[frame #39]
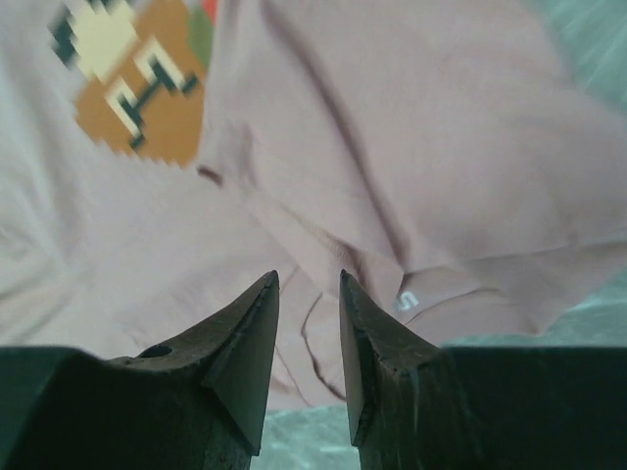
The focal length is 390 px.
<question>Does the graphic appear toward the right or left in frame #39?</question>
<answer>Left</answer>
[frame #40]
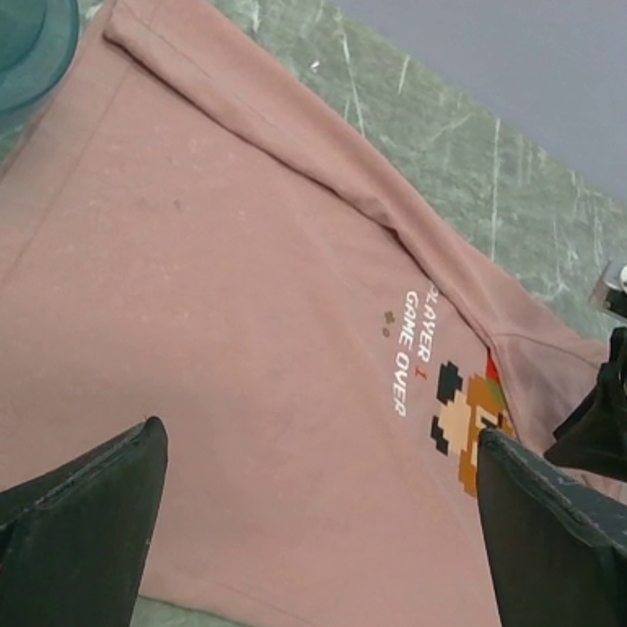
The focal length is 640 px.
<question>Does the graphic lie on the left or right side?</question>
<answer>Right</answer>
